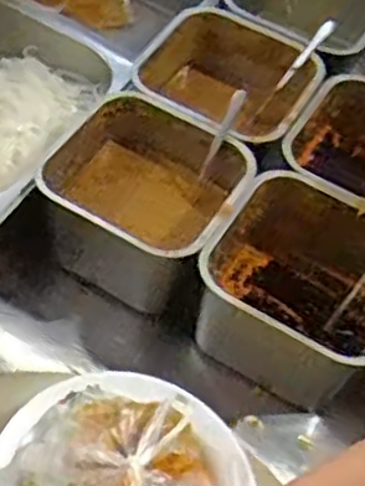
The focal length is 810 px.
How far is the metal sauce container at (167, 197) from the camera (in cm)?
73.4
